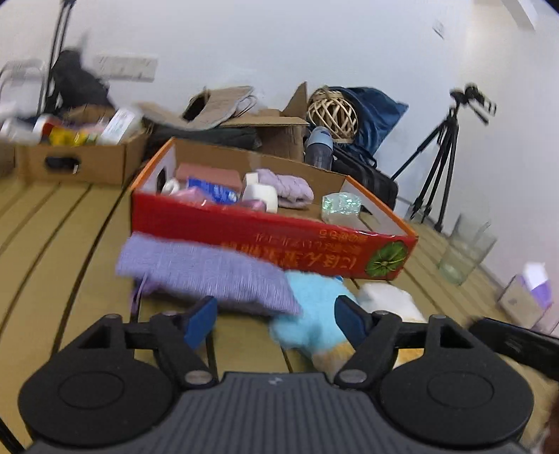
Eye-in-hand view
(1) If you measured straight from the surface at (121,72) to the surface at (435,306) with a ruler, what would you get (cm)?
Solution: 108.6 cm.
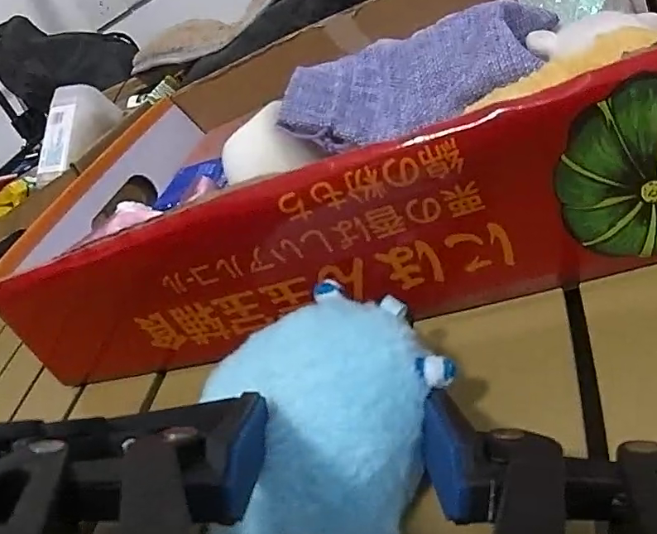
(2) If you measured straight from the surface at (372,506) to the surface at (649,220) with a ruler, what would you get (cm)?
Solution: 11.1 cm.
